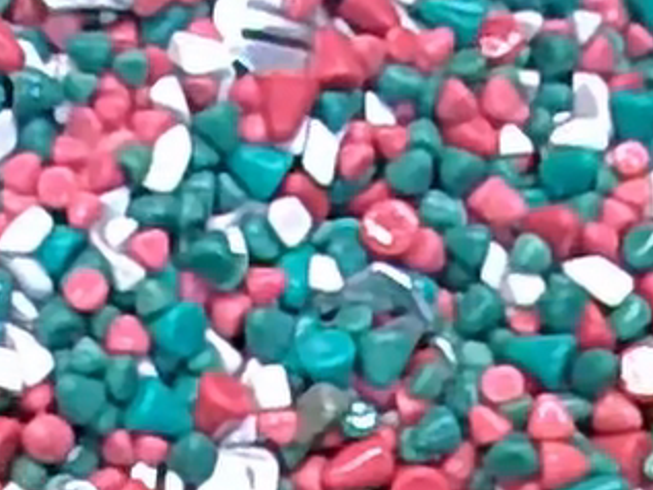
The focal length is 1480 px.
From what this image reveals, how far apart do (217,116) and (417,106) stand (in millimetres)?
57

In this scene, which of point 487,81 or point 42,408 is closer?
point 42,408

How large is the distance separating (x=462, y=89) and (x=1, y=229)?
4.88 inches

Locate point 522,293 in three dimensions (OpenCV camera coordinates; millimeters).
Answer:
(48, 12, 380)

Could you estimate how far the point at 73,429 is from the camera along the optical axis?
343mm

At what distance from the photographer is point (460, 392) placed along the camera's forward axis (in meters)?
0.371

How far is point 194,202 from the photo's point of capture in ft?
1.174

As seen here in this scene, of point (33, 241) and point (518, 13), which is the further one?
point (518, 13)

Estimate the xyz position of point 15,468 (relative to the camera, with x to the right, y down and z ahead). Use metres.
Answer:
(-0.072, 0.052, 0.339)

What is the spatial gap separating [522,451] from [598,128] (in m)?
0.090

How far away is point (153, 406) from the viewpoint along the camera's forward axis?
0.347m

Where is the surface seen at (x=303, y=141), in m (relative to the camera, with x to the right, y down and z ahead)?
(-0.006, -0.025, 0.371)

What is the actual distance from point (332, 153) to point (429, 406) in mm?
67

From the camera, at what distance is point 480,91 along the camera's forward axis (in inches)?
15.59

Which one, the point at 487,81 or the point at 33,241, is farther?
the point at 487,81

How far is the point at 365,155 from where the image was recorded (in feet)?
1.235

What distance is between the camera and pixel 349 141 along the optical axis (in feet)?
1.243

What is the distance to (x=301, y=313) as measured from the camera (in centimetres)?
37.2

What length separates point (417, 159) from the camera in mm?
381

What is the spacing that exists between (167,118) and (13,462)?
0.091m

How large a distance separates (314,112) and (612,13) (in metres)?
0.097
